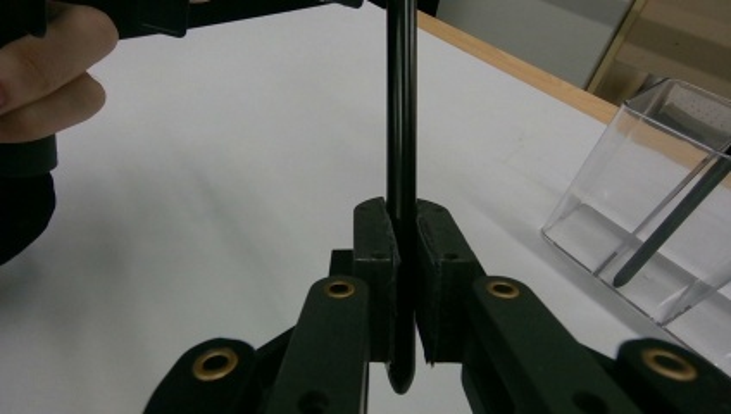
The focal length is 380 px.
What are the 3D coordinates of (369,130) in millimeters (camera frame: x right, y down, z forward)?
(5, -66, 327)

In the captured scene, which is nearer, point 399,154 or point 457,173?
point 399,154

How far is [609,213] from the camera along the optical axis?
0.692 feet

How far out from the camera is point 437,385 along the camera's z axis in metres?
0.181

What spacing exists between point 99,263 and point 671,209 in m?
0.306

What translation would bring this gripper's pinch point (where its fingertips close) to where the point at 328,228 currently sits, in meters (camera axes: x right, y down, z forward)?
(-0.032, 0.008, 0.133)

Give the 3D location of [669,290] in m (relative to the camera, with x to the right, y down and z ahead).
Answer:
(0.165, 0.046, 0.201)

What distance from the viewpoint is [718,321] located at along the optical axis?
188 mm

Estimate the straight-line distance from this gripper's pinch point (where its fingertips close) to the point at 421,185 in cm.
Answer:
17.4

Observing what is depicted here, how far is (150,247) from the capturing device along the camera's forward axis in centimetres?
22.2

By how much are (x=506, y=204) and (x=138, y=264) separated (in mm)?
244

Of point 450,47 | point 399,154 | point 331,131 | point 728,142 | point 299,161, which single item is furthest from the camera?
point 450,47

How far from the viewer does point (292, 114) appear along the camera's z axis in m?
0.333

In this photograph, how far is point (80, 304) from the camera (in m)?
0.193

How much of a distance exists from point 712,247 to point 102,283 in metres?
0.310

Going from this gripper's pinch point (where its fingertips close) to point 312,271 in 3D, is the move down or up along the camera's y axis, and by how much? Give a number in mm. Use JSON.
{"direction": "down", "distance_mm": 32}

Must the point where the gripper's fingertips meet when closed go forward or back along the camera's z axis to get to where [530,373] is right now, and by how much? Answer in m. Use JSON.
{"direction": "back", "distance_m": 0.064}

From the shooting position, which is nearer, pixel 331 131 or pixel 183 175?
pixel 183 175

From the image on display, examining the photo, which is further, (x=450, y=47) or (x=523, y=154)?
(x=450, y=47)

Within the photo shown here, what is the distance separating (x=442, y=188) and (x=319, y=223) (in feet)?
0.318

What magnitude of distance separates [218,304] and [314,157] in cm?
13.6

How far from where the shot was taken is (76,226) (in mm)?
227

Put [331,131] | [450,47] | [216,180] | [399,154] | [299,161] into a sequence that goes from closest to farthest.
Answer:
[399,154]
[216,180]
[299,161]
[331,131]
[450,47]

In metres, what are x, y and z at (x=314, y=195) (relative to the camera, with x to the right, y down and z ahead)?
(-0.035, -0.008, 0.265)

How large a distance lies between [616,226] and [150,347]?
25.6 cm

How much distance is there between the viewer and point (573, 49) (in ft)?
4.230

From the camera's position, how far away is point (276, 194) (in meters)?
0.262
